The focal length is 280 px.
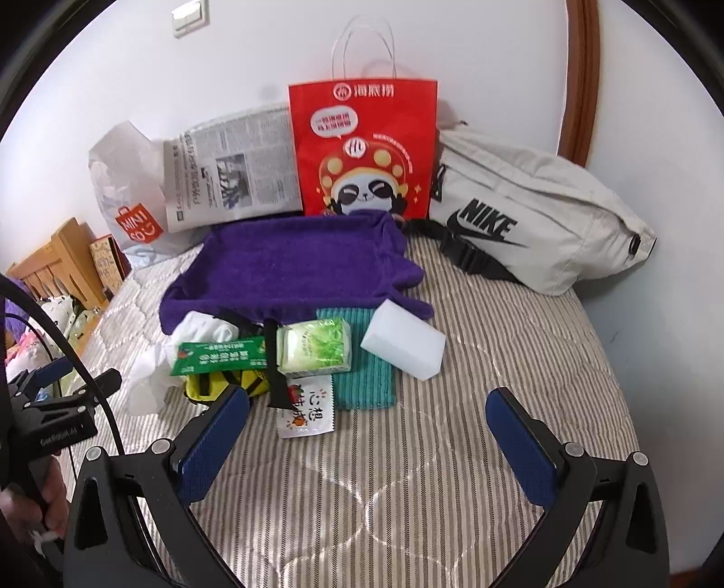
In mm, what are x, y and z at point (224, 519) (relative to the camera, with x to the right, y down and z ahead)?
(-140, 207, 185)

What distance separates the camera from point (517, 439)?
7.7 cm

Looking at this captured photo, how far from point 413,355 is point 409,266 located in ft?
0.47

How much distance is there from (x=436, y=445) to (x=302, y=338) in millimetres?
173

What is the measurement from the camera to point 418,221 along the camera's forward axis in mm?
475

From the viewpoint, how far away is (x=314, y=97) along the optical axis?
0.33 metres

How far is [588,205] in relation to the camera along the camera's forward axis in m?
0.27

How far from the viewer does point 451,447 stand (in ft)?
0.78

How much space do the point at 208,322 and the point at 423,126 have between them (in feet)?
1.38

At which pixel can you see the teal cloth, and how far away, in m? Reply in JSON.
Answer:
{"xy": [367, 380], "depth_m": 0.277}

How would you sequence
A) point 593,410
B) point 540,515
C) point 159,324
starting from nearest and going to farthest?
point 540,515 → point 593,410 → point 159,324

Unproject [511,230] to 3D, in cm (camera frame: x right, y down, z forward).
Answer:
(20.8, -11.1, 35.4)

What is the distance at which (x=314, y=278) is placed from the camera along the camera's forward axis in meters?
0.41

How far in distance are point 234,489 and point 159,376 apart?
0.16m

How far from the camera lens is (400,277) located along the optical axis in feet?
1.14

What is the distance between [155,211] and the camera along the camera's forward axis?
0.38 meters

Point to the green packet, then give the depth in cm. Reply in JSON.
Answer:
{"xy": [220, 355], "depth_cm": 27.9}

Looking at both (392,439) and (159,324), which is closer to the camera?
(392,439)

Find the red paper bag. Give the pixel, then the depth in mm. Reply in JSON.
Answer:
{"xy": [364, 149], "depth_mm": 398}

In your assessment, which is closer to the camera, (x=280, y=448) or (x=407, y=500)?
(x=407, y=500)
